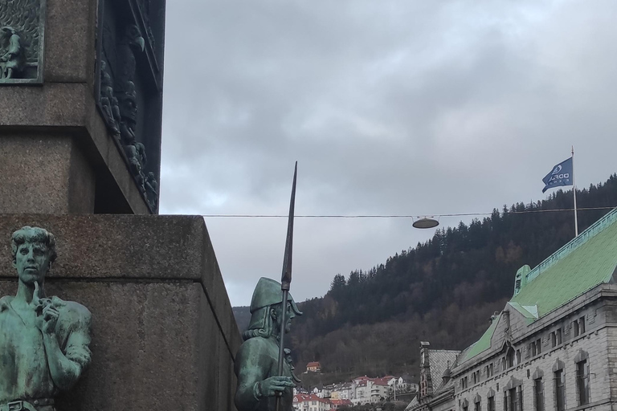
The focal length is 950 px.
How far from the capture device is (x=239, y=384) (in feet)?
22.4

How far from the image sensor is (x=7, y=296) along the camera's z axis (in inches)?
219

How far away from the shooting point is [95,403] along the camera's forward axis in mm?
5773

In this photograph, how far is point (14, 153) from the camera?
6820 mm

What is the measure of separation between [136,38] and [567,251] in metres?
48.0

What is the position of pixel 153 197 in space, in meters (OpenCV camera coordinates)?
(-1.67, -0.08, 10.20)

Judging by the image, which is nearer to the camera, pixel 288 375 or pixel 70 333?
pixel 70 333

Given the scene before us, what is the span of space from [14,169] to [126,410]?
2045 mm

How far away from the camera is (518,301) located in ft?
194

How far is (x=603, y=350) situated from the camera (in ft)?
138

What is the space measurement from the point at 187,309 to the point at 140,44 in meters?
3.87

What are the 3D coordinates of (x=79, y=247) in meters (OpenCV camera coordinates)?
(-1.44, 0.27, 5.97)

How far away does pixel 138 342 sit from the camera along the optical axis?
19.3 feet

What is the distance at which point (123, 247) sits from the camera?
19.6ft

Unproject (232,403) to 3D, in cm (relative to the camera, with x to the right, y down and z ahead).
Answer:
(-70, 181, 868)

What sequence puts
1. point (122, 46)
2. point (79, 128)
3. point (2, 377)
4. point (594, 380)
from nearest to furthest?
point (2, 377)
point (79, 128)
point (122, 46)
point (594, 380)

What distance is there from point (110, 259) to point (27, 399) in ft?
3.49

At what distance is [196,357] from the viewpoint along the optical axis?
5898 mm

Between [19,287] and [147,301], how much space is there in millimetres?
798

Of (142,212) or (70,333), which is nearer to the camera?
(70,333)

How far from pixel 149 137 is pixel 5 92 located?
3.88 metres

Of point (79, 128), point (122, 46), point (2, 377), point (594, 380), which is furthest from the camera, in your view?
point (594, 380)

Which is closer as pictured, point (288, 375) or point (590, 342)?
point (288, 375)
